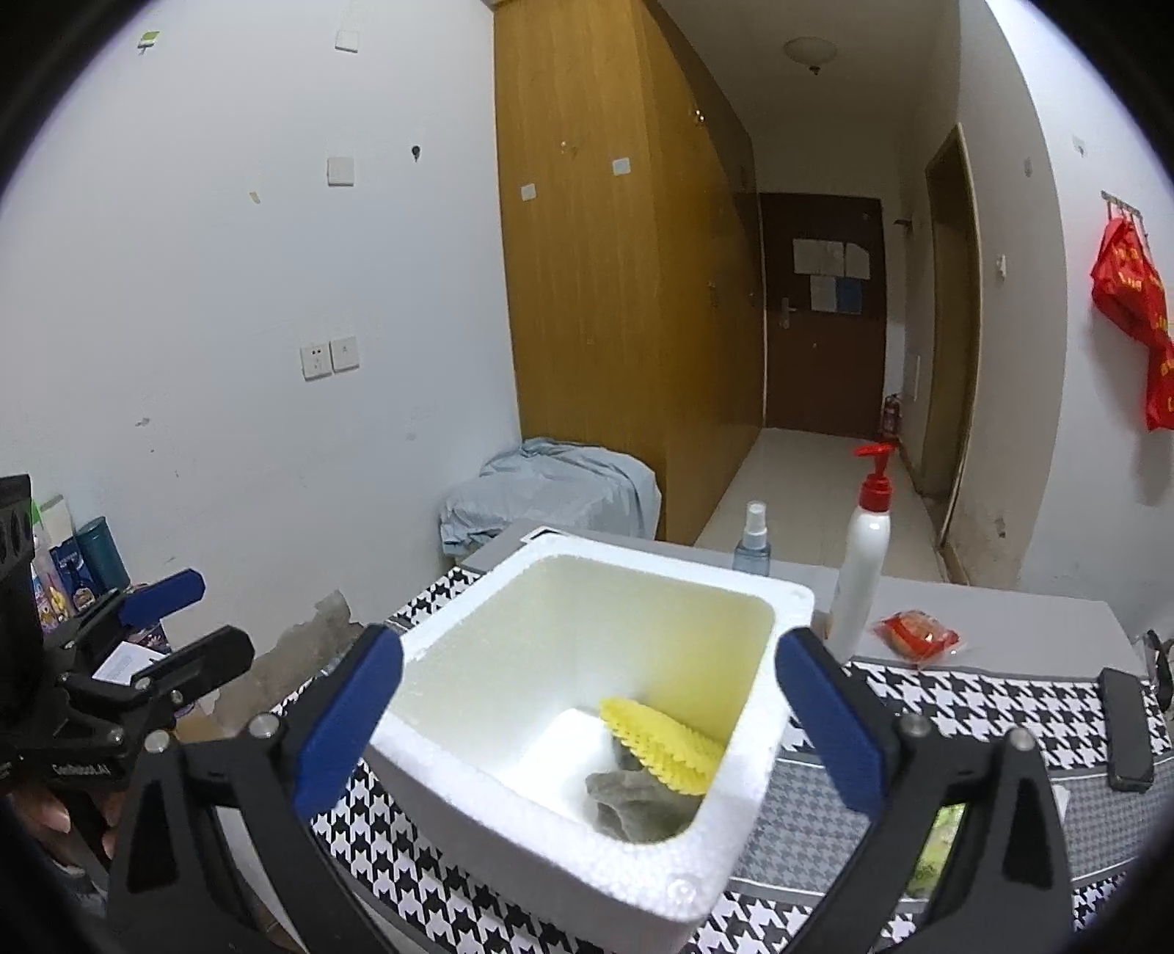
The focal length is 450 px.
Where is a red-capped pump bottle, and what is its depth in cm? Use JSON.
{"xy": [865, 557], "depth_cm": 31.2}
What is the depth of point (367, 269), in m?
1.01
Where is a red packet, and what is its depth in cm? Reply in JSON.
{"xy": [918, 634], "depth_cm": 33.5}
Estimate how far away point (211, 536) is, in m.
0.76
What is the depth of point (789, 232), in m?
2.93
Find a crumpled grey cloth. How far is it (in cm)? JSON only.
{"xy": [631, 800], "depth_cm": 20.5}
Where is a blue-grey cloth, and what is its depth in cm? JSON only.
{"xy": [551, 491], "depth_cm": 138.3}
